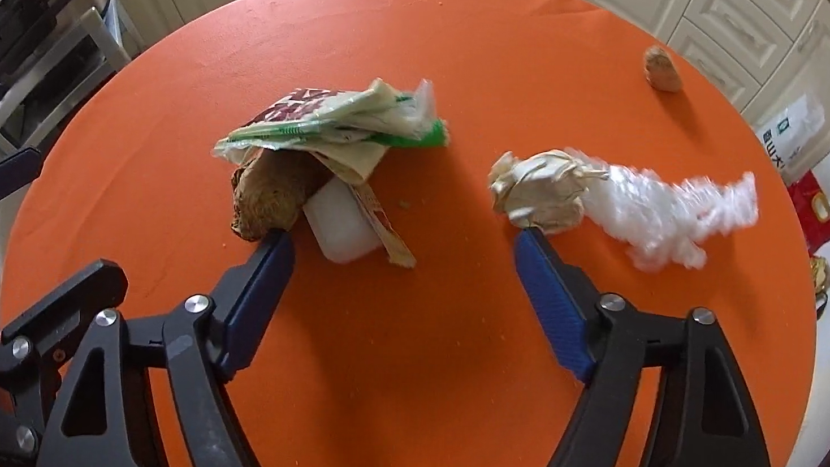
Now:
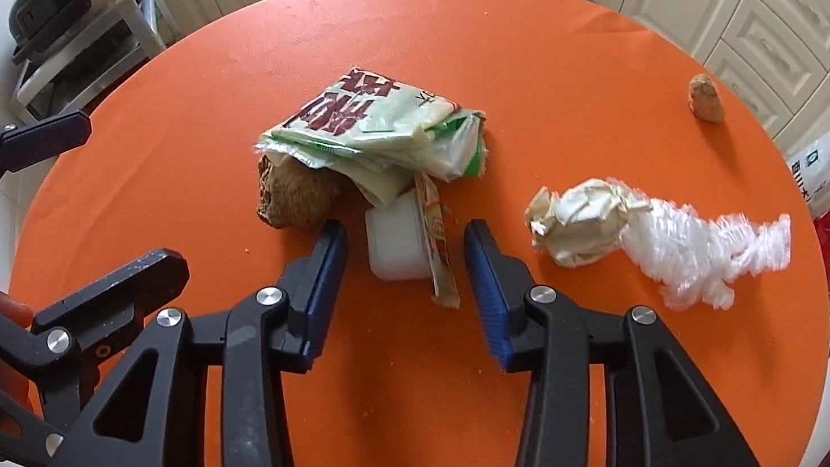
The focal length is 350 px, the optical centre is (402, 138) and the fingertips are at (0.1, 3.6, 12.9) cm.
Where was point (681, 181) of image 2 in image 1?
[641, 148]
